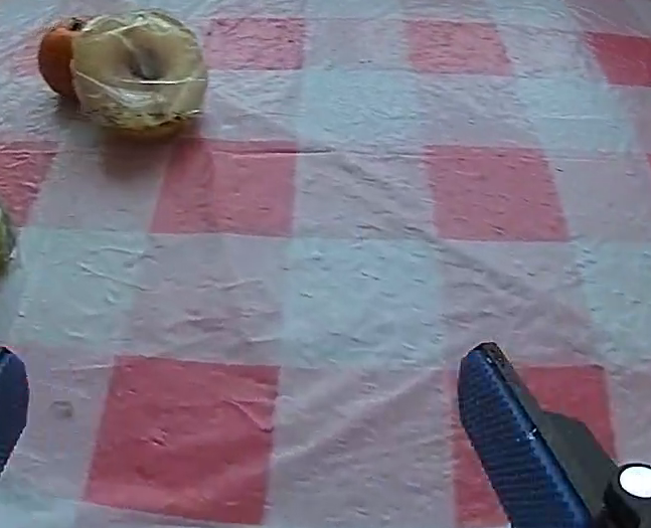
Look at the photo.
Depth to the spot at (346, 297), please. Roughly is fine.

0.22 m

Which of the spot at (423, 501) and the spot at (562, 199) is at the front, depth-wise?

the spot at (423, 501)

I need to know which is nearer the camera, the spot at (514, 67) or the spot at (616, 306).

the spot at (616, 306)

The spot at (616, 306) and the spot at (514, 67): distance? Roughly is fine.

0.15 m

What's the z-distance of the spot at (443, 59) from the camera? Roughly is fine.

0.31 m

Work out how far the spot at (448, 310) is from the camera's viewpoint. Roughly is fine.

0.22 m

